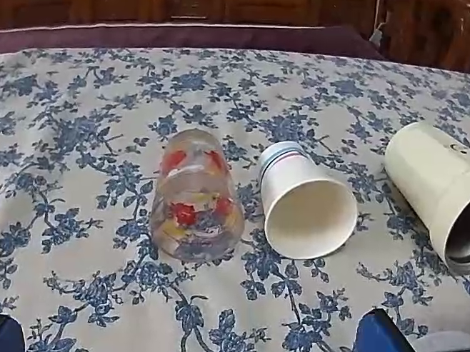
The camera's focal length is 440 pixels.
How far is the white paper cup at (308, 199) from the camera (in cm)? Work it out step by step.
True size ≈ 6.9 cm
Opposite edges: (261, 204), (354, 195)
Size in the image = √((354 - 261)² + (204 - 195)²) = 93 px
Distance from the camera = focal length · true size / size in the image = 440 · 6.9 / 93 = 32.6 cm
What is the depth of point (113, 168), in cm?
41.6
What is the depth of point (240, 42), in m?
1.108
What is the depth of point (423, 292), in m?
0.297
